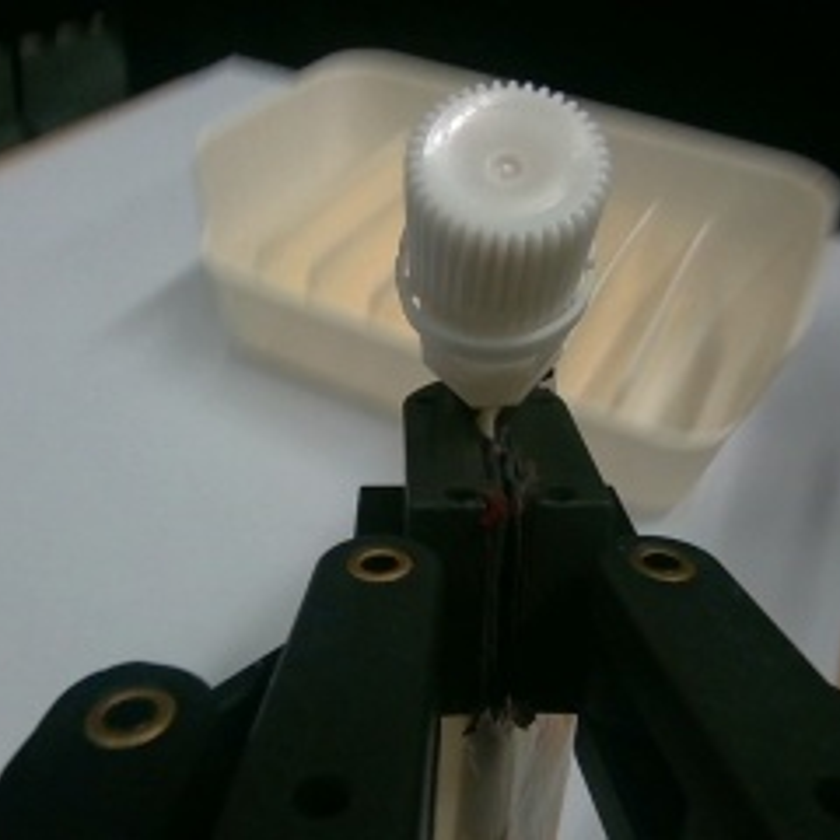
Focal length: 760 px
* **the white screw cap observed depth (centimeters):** 7.9
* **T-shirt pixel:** T-shirt not visible
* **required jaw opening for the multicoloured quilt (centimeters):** Not in this picture
